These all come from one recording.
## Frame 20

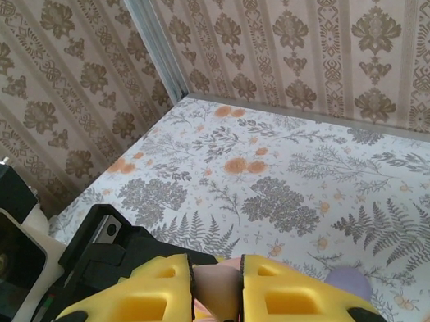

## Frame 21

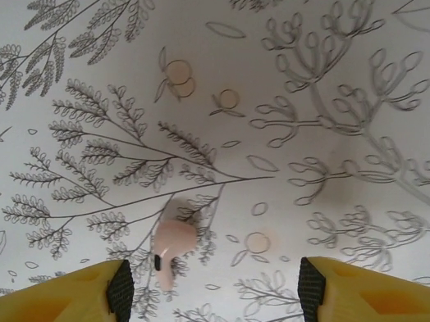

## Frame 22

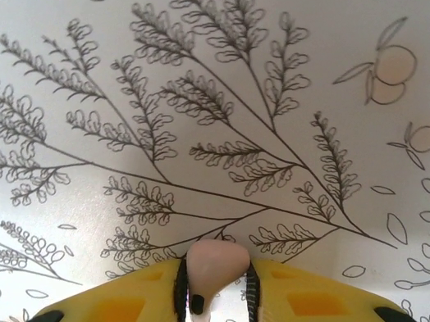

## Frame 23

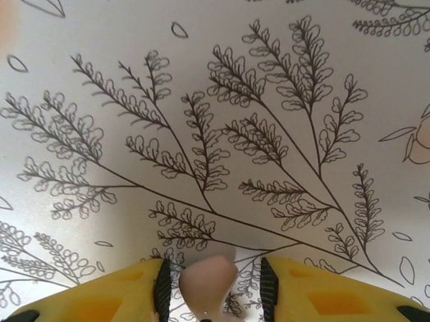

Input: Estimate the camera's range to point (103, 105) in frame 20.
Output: About 29.0 inches
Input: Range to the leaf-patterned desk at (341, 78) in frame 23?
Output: About 3.0 inches
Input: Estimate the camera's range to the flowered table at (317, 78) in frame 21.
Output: About 4.1 inches
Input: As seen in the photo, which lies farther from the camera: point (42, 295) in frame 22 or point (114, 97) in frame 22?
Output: Point (42, 295) in frame 22
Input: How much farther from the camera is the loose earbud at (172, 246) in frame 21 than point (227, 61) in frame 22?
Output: 1.8 inches
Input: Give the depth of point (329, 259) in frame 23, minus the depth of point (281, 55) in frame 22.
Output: 0.9 inches
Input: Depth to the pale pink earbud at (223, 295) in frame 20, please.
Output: About 3.6 inches
